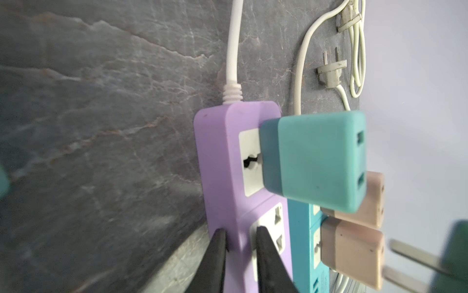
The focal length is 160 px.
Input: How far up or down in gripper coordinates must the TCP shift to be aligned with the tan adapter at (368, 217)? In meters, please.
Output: 0.022 m down
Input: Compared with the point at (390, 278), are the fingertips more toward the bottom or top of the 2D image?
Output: top
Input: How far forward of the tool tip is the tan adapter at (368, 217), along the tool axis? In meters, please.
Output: 0.032 m
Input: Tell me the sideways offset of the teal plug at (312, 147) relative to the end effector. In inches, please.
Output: 1.4 in right
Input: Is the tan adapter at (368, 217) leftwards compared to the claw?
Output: no
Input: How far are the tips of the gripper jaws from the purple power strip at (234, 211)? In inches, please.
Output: 0.8 in
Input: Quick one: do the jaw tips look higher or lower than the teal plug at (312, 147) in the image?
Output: lower
